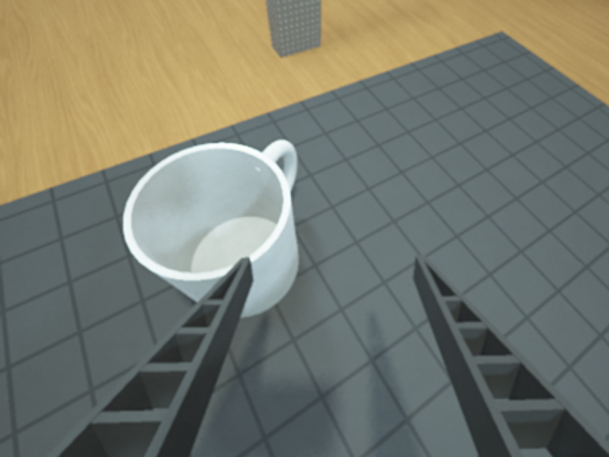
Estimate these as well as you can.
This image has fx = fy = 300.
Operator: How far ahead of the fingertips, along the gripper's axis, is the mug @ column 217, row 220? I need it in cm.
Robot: 11.7 centimetres
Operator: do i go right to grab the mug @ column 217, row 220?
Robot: No
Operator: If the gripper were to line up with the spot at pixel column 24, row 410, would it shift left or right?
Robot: Left
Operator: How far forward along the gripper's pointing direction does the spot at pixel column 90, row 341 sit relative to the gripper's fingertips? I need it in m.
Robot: 0.052 metres
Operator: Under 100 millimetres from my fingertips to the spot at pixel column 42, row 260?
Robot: No
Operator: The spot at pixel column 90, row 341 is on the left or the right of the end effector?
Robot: Left
